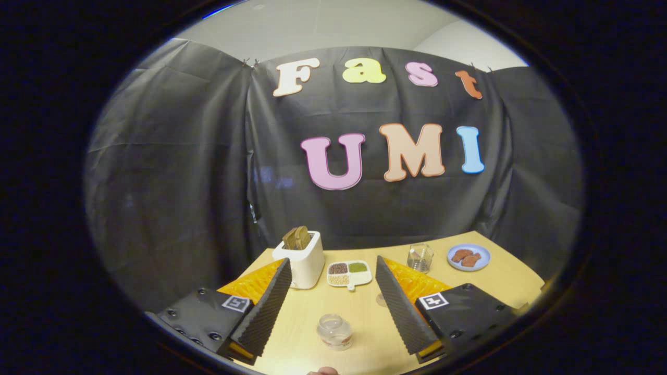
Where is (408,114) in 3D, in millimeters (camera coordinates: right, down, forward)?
(357, -461, 733)

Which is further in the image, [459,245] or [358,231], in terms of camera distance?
[358,231]

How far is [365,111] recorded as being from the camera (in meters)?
0.741

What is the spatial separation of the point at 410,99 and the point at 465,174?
0.565 metres

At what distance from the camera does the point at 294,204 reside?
83.8 centimetres

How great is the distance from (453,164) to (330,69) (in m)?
0.912

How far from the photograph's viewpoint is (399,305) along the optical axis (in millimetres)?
75

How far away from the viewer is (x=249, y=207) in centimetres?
79.5

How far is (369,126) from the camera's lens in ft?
2.473

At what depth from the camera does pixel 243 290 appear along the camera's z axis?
0.259ft

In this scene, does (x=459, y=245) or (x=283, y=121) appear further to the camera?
(x=283, y=121)

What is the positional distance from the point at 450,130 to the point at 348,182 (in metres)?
0.667

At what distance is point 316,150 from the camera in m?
0.786

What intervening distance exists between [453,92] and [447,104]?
15.6 centimetres

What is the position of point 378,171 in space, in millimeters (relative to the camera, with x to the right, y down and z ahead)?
(191, -122, 788)

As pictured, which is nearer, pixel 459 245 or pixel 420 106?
pixel 459 245

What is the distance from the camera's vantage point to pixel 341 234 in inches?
33.63

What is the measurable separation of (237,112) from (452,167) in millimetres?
1193

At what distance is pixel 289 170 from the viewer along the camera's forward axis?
809mm

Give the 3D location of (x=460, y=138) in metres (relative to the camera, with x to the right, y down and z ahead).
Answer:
(0.691, -0.356, 0.738)

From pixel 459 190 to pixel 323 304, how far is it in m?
0.910
